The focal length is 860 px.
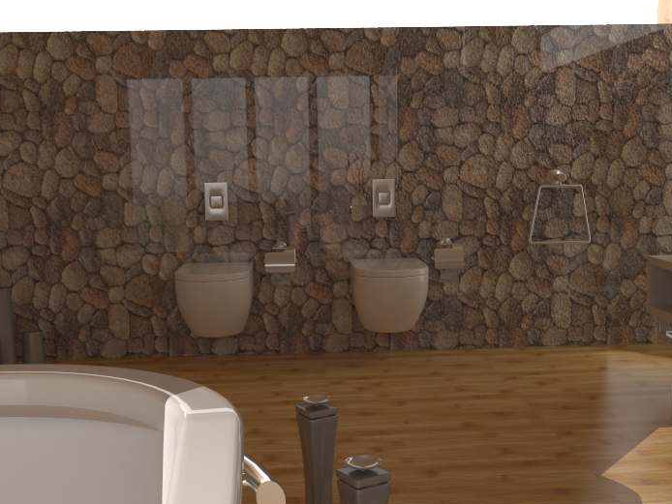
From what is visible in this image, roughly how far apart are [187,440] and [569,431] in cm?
242

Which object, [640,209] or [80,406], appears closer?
[80,406]

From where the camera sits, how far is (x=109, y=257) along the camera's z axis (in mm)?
4529

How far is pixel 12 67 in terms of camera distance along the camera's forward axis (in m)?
4.41

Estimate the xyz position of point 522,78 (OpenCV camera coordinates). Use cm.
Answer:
(97, -90, 453)

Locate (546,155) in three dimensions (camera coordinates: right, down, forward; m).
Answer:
(1.11, -0.51, 4.57)

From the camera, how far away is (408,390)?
3864 mm

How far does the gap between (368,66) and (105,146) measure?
1.43m

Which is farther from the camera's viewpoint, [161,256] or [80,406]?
[161,256]

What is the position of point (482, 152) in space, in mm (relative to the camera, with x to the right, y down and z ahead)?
(774, -525, 4557)

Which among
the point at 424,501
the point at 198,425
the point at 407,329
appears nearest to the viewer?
the point at 198,425

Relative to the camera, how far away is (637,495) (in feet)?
8.58

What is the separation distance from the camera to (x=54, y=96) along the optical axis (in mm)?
4430

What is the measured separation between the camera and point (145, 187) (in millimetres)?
4500

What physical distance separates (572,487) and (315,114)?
2.47m

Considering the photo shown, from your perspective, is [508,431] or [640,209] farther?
[640,209]

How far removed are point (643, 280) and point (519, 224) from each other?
752 mm

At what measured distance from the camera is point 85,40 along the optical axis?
4.41 metres

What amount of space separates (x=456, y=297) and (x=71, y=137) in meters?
2.19

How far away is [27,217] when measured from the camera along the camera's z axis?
449 cm

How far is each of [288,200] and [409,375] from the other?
1.14m

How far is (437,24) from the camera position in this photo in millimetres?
4476

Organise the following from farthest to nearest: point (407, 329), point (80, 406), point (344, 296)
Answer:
point (344, 296)
point (407, 329)
point (80, 406)
